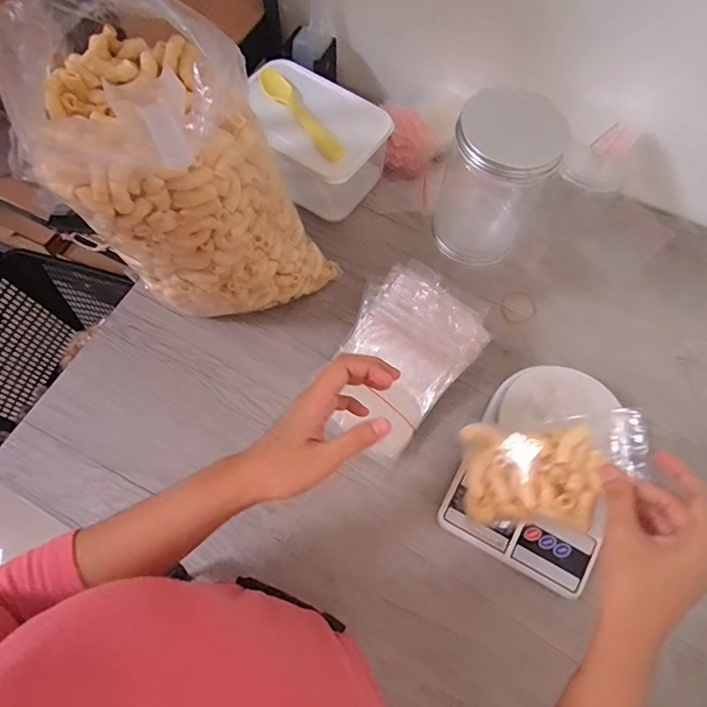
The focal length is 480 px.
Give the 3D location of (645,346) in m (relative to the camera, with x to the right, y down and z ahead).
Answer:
(0.361, -0.009, 0.598)

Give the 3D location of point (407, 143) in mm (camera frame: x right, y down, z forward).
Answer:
(74, -286, 659)

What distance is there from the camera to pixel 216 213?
411 mm

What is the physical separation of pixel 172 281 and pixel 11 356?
107.0 centimetres

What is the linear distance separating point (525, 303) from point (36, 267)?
1179mm

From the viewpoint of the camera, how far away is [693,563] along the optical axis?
299 mm

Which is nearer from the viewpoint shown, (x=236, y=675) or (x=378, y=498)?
(x=236, y=675)

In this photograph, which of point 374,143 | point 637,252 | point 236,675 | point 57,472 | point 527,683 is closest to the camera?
point 236,675

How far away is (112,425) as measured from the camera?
1.862ft

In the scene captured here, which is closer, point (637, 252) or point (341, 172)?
point (341, 172)

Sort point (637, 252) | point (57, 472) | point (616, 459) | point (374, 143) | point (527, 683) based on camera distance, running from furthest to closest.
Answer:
1. point (637, 252)
2. point (374, 143)
3. point (57, 472)
4. point (527, 683)
5. point (616, 459)

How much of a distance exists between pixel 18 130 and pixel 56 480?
362mm

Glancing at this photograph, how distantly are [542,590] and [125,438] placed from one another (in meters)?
0.477

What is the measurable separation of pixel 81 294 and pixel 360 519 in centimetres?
115.2

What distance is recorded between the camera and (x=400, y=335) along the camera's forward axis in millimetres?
532

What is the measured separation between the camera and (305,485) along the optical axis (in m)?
0.327

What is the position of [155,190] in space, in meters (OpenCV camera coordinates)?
(-0.154, -0.127, 0.377)

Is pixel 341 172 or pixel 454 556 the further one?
pixel 341 172

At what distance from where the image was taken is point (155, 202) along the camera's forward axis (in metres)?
0.383

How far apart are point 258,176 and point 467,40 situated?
0.488m

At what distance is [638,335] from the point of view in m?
0.606

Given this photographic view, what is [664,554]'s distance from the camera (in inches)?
12.03

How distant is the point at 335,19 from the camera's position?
0.695 metres
